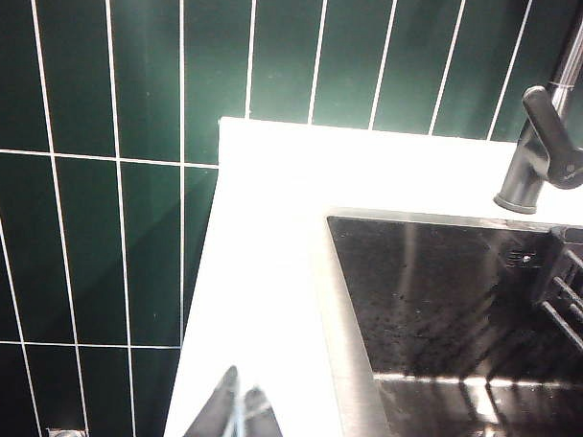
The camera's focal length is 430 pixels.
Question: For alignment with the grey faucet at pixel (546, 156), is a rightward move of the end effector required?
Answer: Yep.

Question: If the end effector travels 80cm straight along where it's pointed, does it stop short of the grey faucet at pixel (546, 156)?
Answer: Nope.

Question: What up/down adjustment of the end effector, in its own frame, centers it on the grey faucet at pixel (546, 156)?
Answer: Down: 8.6cm.

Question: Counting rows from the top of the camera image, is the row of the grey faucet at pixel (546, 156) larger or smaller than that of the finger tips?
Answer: Smaller.

